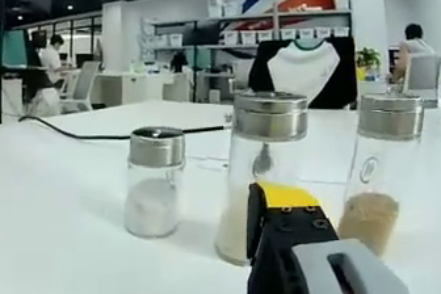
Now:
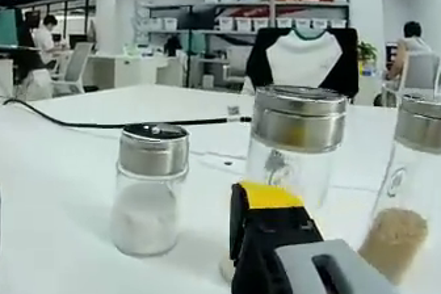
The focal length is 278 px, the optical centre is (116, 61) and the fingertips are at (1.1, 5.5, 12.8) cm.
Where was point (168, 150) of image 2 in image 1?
[168, 145]
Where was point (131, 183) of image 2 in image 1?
[141, 177]
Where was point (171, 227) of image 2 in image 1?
[174, 212]
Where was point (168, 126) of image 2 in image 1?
[168, 129]
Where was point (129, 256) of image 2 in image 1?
[139, 238]
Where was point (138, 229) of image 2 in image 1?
[147, 214]
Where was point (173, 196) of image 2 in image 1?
[175, 187]
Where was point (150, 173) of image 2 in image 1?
[154, 165]
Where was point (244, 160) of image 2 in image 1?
[230, 155]
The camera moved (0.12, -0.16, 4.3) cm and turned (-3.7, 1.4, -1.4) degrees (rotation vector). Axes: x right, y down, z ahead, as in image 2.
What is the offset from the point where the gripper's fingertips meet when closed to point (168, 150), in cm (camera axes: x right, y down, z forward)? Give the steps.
In image 1: (168, 145)
Lens distortion: small
Without the rotation = (168, 145) rotated by (3.7, -1.4, 1.4) degrees = (158, 127)
Shift in y = 127 − 150 = -23 px
Pixels from centre = 127 − 61 = 66 px
Depth = (focal length × move down − pixels from centre × move ahead) ÷ shift = (278 × (-0.16) − 66 × 4.3) ÷ (-23) = (-44.48 − 283.8) ÷ (-23) = -328.28 ÷ (-23) = 14.3 cm
Right of the camera ≈ 2.8 cm
Down from the camera ≈ 4.8 cm
From the fingertips = (right, down, depth) − fingertips = (2.8, 4.8, 14.3) − (1.1, 5.5, 12.8) = (1.7, -0.7, 1.5) cm
Between the fingers? no
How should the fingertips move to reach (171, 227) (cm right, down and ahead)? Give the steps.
In image 1: (174, 212)
Lens distortion: large, but it mostly cancels out here
Without the rotation = (174, 212) rotated by (3.7, -1.4, 1.4) degrees = (162, 190)
Shift in y = 190 − 227 = -37 px
Pixels from centre = 190 − 61 = 129 px
Depth = (focal length × move down − pixels from centre × move ahead) ÷ shift = (278 × (-0.16) − 129 × 4.3) ÷ (-37) = (-44.48 − 554.7) ÷ (-37) = -599.18 ÷ (-37) = 16.2 cm
Right of the camera ≈ 3.7 cm
Down from the camera ≈ 11.3 cm
From the fingertips = (right, down, depth) − fingertips = (3.7, 11.3, 16.2) − (1.1, 5.5, 12.8) = (2.6, 5.8, 3.4) cm
Between the fingers? no
